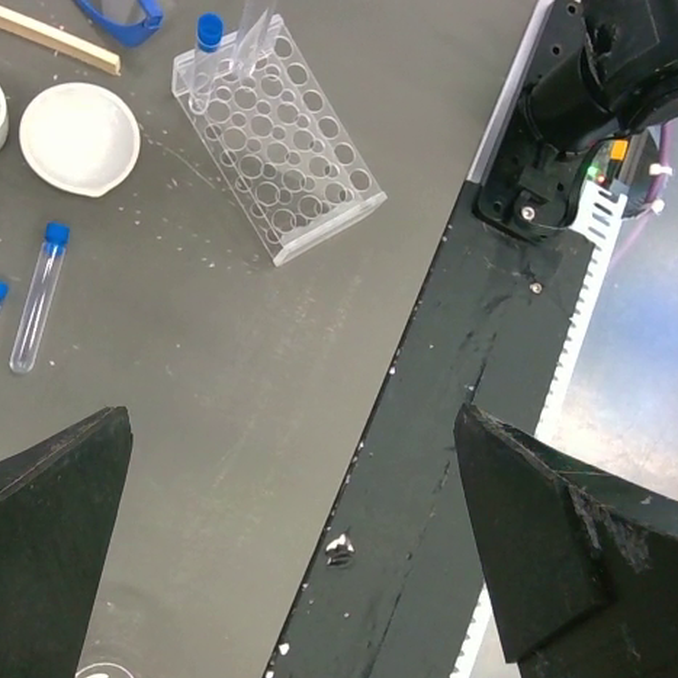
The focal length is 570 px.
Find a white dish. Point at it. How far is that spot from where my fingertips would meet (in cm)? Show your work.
Where the fingertips would meet: at (289, 422), depth ≈ 14.9 cm
White dish: at (80, 134), depth ≈ 33.1 cm
Forward = object depth - fingertip depth = 33.1 - 14.9 = 18.2 cm
Right of the fingertips ≈ -12.2 cm
Down from the fingertips ≈ -14.5 cm
Straight-line distance = sqrt(forward^2 + right^2 + down^2) = sqrt(18.2^2 + (-12.2)^2 + (-14.5)^2) = 26.3 cm
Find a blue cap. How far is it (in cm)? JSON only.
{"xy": [209, 22], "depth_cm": 28.1}
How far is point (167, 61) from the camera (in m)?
0.36
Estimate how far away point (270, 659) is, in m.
0.34
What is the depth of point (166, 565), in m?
0.33
